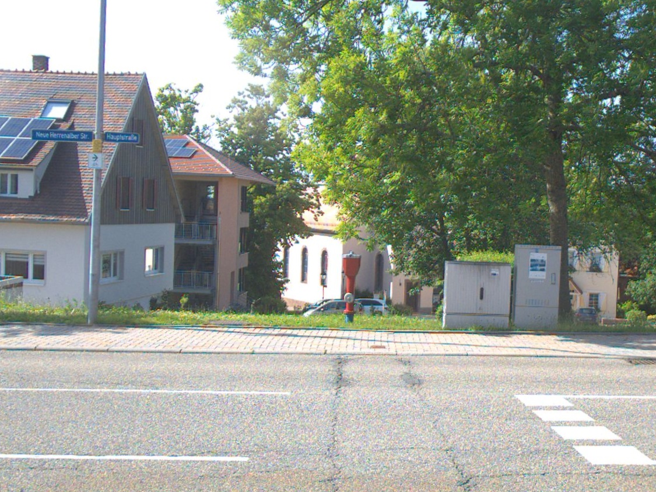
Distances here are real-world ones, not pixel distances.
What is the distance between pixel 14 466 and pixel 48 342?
24.7ft

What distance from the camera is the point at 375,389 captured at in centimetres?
1008

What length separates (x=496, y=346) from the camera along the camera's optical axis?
13891 millimetres

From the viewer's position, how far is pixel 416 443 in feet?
24.4

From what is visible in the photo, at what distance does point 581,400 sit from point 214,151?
6666cm

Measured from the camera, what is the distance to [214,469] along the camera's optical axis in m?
6.59

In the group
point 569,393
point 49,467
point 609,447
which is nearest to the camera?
point 49,467

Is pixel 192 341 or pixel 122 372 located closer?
pixel 122 372

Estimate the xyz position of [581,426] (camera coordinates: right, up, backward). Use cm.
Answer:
(222, -151, -809)

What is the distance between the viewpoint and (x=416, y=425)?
8.23m

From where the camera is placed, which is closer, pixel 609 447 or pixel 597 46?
pixel 609 447

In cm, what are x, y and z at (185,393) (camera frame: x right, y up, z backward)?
(-146, -145, -986)

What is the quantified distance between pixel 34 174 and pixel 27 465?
35.0 metres

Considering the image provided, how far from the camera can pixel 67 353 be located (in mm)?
13244

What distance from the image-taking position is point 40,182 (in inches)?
1594

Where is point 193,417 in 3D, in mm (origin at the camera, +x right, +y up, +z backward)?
(-1192, -1461, -8568)

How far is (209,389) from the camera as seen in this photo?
10113 millimetres

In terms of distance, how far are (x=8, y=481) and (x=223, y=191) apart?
58084mm

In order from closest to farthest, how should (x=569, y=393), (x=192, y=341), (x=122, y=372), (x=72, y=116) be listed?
(x=569, y=393)
(x=122, y=372)
(x=192, y=341)
(x=72, y=116)

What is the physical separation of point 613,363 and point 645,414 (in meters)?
3.80

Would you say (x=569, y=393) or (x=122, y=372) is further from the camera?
(x=122, y=372)

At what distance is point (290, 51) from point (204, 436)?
1160cm

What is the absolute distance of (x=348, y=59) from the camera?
15.9 meters
